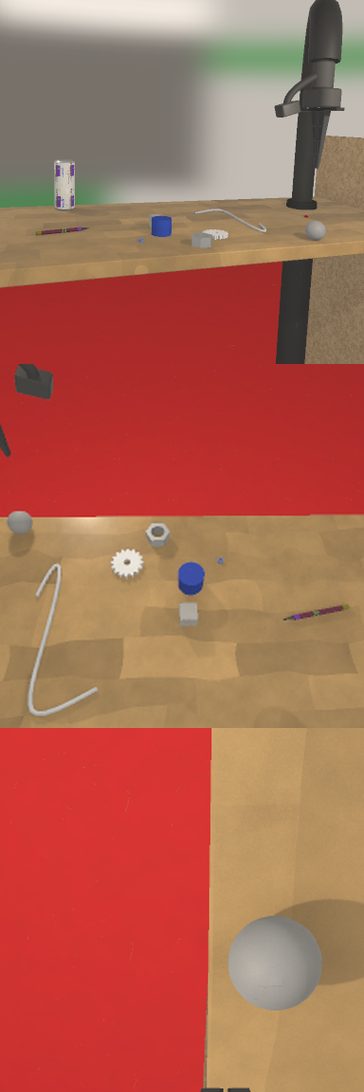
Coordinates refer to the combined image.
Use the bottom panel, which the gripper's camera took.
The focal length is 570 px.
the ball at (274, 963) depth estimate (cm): 23.9
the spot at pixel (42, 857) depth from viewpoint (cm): 124.9
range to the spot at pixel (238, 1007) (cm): 29.2
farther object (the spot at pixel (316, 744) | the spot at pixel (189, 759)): spot at pixel (189, 759)
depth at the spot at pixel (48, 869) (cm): 125.6
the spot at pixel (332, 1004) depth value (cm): 28.8
